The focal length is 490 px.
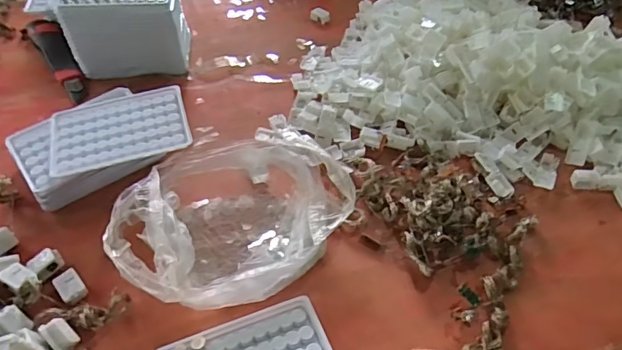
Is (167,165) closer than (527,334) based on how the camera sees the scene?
No

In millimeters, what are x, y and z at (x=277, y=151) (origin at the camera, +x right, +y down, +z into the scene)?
(-34, -24, 489)

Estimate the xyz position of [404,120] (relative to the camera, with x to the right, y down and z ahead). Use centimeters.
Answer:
(10.8, -6.2, 55.8)

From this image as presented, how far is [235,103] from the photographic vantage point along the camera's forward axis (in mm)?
594

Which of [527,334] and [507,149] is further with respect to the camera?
[507,149]

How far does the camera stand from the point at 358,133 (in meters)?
0.56

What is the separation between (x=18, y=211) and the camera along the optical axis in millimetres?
475

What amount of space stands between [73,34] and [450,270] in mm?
488

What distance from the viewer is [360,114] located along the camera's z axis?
0.58 m

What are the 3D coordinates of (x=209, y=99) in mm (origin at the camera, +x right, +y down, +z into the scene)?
(-125, -93, 598)

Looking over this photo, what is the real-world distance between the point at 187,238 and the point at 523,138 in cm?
39.0

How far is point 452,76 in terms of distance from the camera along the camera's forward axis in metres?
0.59

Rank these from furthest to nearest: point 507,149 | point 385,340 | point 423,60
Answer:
point 423,60
point 507,149
point 385,340

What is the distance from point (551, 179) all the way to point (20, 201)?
542 millimetres

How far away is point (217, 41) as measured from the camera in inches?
26.81

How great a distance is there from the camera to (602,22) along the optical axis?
0.60 metres

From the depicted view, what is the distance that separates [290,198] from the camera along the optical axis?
493 millimetres

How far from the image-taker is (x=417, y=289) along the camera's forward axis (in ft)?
1.43

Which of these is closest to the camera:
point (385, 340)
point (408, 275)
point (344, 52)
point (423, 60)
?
point (385, 340)

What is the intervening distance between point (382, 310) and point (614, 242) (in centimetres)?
24.8

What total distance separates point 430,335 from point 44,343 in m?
0.31

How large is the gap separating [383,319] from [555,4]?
56.1 centimetres

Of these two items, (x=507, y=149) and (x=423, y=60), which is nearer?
(x=507, y=149)
